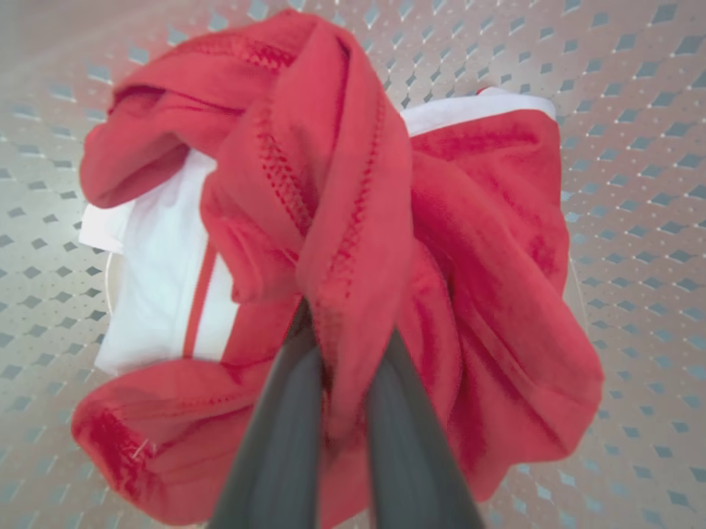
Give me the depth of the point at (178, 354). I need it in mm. 123 mm.
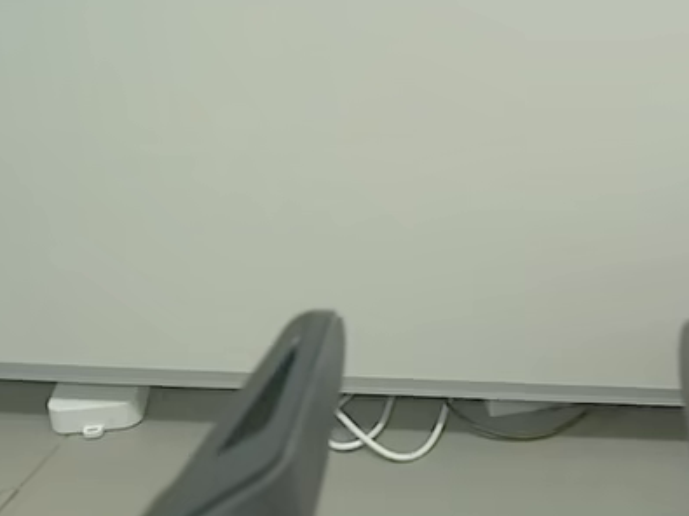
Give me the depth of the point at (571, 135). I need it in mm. 700 mm.
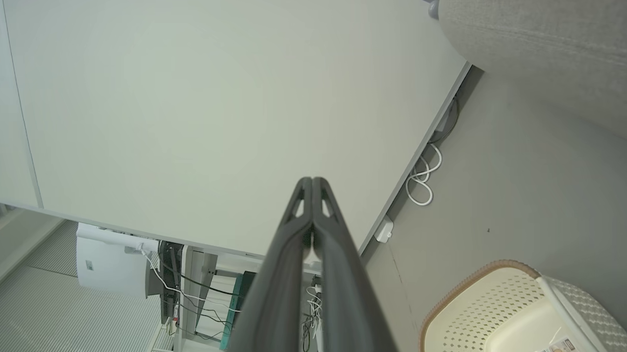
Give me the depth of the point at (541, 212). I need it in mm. 458 mm.
